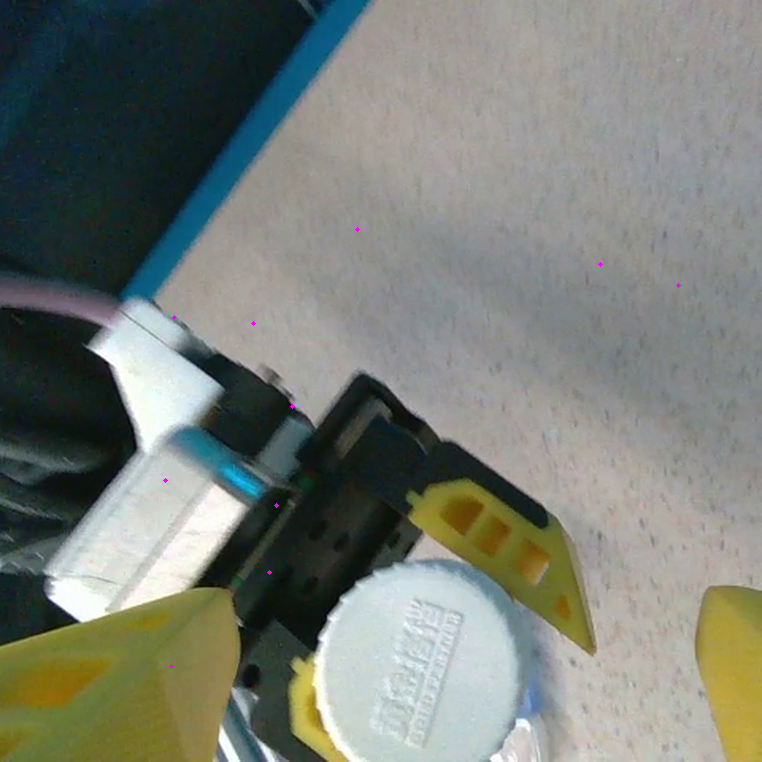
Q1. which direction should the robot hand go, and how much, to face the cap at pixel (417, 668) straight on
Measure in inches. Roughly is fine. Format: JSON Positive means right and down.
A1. {"right_in": 0, "down_in": 1}

